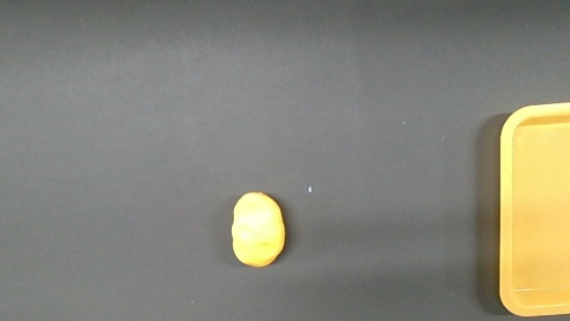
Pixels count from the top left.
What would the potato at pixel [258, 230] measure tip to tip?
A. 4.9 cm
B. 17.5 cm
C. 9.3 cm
C. 9.3 cm
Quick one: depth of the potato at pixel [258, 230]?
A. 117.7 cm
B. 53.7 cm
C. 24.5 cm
B. 53.7 cm
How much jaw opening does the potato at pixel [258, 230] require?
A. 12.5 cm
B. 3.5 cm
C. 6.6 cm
C. 6.6 cm
